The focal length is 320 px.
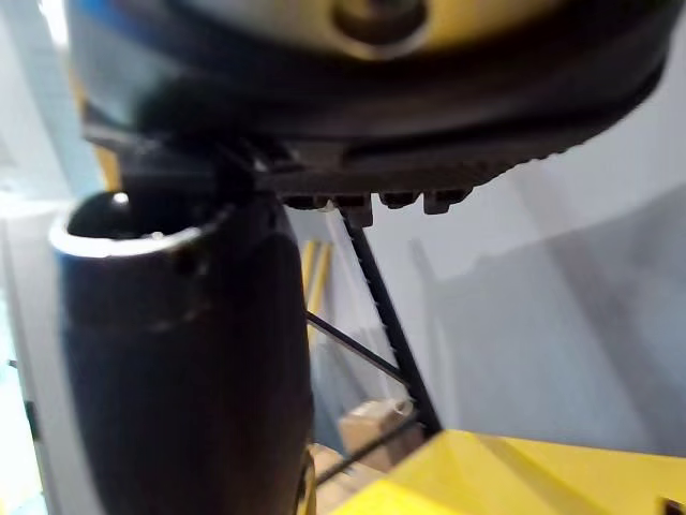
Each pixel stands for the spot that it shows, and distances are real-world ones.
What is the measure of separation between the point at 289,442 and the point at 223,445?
1.5 cm

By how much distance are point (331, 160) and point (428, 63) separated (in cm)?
2.2

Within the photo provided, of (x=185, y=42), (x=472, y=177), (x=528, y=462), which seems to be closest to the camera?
(x=185, y=42)

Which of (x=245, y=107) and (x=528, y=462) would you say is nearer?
(x=245, y=107)

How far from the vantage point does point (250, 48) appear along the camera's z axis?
0.045m

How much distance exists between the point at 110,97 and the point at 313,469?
3.91 inches

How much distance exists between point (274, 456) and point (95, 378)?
0.105ft

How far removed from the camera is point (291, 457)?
0.062m

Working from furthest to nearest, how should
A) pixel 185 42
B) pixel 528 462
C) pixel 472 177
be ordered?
pixel 528 462
pixel 472 177
pixel 185 42

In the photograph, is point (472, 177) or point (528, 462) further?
point (528, 462)

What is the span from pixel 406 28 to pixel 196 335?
5.2 cm

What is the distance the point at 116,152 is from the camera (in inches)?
2.08

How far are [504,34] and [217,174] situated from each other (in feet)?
0.152

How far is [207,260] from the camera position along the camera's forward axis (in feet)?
0.157

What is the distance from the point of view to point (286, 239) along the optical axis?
0.215 ft

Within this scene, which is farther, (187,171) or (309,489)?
(309,489)

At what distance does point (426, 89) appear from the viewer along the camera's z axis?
50mm

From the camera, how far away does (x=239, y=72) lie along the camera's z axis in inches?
1.82

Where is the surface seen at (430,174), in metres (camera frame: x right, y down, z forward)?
(0.017, -0.020, 0.071)

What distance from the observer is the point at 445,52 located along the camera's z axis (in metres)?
0.046

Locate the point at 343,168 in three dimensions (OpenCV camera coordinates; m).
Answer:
(-0.002, -0.019, 0.064)

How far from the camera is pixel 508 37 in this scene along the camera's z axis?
44 mm

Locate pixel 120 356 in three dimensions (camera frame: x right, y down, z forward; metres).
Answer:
(-0.031, 0.012, 0.044)
